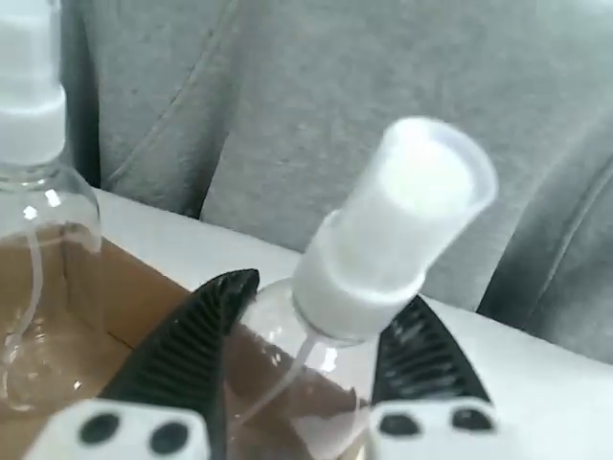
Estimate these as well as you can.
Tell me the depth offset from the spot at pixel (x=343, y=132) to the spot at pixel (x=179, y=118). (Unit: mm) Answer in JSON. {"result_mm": 49}
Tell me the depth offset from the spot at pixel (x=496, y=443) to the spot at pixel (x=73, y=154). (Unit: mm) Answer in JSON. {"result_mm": 269}
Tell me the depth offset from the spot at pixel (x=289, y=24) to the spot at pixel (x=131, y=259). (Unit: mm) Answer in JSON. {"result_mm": -39}
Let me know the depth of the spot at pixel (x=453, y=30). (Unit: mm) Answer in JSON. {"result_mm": 201}
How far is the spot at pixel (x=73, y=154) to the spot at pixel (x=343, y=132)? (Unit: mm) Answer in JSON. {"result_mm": 230}
